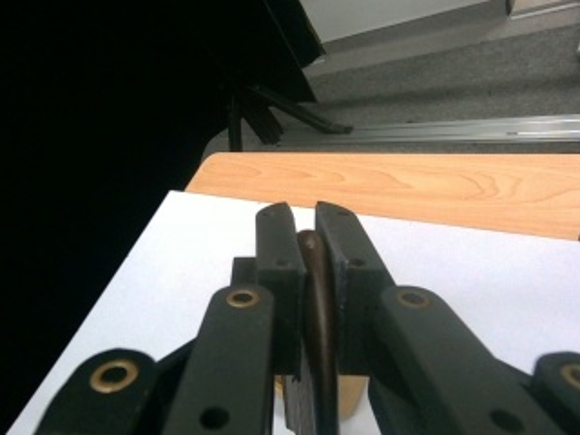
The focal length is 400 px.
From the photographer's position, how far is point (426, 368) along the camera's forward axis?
0.056m

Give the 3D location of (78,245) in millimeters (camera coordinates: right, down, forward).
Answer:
(-633, 84, 1140)

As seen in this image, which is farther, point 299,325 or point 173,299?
point 173,299

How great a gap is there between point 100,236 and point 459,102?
1.249 metres

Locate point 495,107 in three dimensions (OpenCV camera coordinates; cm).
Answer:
(64.2, -34.4, 126.9)

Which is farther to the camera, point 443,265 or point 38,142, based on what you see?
point 38,142

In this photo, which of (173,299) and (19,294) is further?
(19,294)

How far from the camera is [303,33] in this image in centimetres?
181.9

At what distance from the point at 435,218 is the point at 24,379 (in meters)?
1.209

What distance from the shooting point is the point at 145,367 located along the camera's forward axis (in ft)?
0.187

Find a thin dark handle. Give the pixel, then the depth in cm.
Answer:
(319, 309), 8.2 cm

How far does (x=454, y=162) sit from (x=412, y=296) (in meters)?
0.383

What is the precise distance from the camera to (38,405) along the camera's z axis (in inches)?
19.16

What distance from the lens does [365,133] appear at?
4.840ft

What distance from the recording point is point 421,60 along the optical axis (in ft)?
5.143

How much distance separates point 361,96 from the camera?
5.341ft

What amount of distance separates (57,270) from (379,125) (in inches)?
46.51

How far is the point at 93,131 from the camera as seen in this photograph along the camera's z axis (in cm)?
113.3
